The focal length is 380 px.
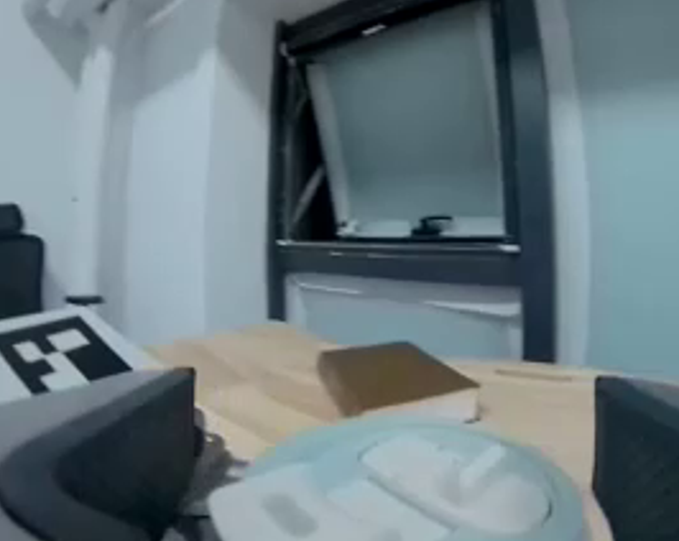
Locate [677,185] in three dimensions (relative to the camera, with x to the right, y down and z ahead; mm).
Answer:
(788, -169, 683)

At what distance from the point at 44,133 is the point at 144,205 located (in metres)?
0.78

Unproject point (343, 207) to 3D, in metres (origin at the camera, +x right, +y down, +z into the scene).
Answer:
(0.014, -0.255, 1.565)

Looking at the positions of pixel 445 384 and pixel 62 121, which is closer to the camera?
pixel 445 384

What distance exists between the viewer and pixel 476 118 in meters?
1.11

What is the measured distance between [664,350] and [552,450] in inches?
26.31

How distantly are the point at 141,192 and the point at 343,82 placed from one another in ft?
3.20

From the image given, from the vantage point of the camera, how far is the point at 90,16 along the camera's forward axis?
1.45m

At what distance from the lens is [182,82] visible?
1.31 m

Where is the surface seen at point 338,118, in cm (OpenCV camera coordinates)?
(-1.3, -60.4, 145.3)

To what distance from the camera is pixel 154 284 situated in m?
1.48

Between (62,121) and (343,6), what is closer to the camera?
(343,6)

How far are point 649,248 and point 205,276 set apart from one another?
1.27 meters

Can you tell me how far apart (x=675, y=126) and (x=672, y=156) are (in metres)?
0.08

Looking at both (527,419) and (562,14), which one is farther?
(562,14)

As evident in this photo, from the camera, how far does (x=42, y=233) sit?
5.526 ft

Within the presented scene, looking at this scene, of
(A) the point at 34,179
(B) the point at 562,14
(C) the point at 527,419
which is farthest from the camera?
(A) the point at 34,179

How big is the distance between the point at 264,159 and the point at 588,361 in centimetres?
123.3

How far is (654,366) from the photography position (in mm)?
768

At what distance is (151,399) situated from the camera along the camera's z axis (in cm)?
7.6

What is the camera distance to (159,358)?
723 mm

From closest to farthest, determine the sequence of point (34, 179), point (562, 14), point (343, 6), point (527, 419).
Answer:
point (527, 419) → point (562, 14) → point (343, 6) → point (34, 179)

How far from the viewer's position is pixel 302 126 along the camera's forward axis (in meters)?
1.43
